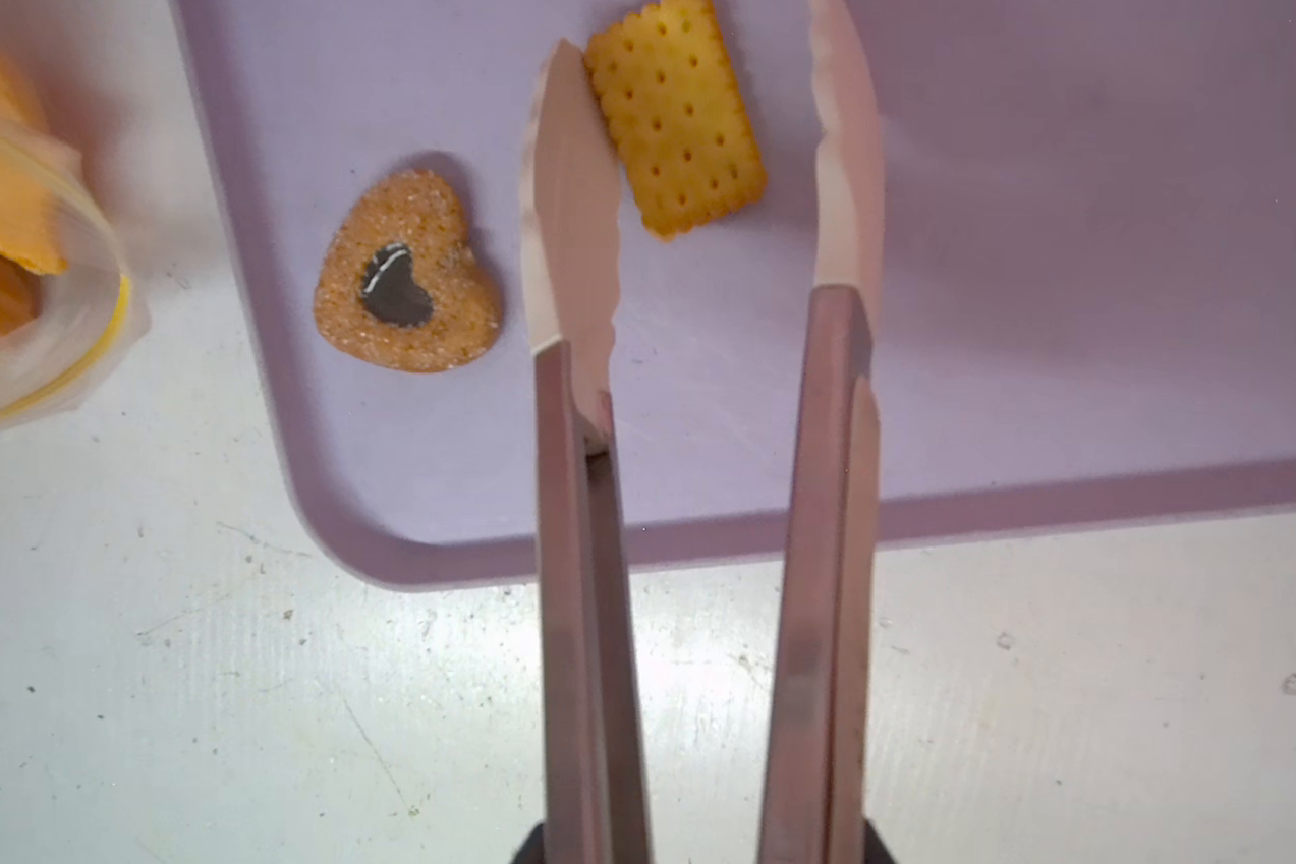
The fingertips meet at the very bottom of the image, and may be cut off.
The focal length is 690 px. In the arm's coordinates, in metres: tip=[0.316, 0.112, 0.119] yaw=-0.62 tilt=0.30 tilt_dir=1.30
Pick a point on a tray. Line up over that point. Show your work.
Tray: pixel (1191, 226)
Spot straight below the gripper: (716, 857)
Gap right in the picture ≈ 0.108 m
Gap up in the picture ≈ 0.092 m
Picture right, in the arm's axes = (cos(yaw), sin(yaw)) = (cos(-0.62), sin(-0.62)) = (0.814, -0.581)
Picture up, in the arm's axes = (-sin(yaw), cos(yaw)) = (0.581, 0.814)
Move = gap right × picture right + gap up × picture up = 0.108 × (0.814, -0.581) + 0.092 × (0.581, 0.814) = (0.141, 0.012) m
New position = tip + move = (0.316, 0.112) + (0.141, 0.012) = (0.457, 0.124) m
Distance to move = √(0.141² + 0.012²) = 0.142 m
Lined up before moving (within 0.02 m)? 0.142 ≥ 0.02, so no
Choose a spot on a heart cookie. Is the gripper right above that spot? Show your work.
Heart cookie: pixel (410, 286)
Spot straight below the gripper: (716, 857)
Gap right in the picture ≈ -0.096 m
Gap up in the picture ≈ 0.078 m
Picture right, in the arm's axes = (cos(yaw), sin(yaw)) = (cos(-0.62), sin(-0.62)) = (0.814, -0.581)
Picture up, in the arm's axes = (-sin(yaw), cos(yaw)) = (0.581, 0.814)
Move = gap right × picture right + gap up × picture up = -0.096 × (0.814, -0.581) + 0.078 × (0.581, 0.814) = (-0.033, 0.119) m
New position = tip + move = (0.316, 0.112) + (-0.033, 0.119) = (0.283, 0.231) m
Distance to move = √((-0.033)² + 0.119²) = 0.123 m
Lined up (within 0.02 m)? 0.123 ≥ 0.02, so no
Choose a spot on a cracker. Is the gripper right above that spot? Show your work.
Cracker: pixel (675, 111)
Spot straight below the gripper: (716, 857)
Gap right in the picture ≈ -0.022 m
Gap up in the picture ≈ 0.118 m
Picture right, in the arm's axes = (cos(yaw), sin(yaw)) = (cos(-0.62), sin(-0.62)) = (0.814, -0.581)
Picture up, in the arm's axes = (-sin(yaw), cos(yaw)) = (0.581, 0.814)
Move = gap right × picture right + gap up × picture up = -0.022 × (0.814, -0.581) + 0.118 × (0.581, 0.814) = (0.051, 0.109) m
New position = tip + move = (0.316, 0.112) + (0.051, 0.109) = (0.367, 0.221) m
Distance to move = √(0.051² + 0.109²) = 0.120 m
Lined up (within 0.02 m)? 0.120 ≥ 0.02, so no
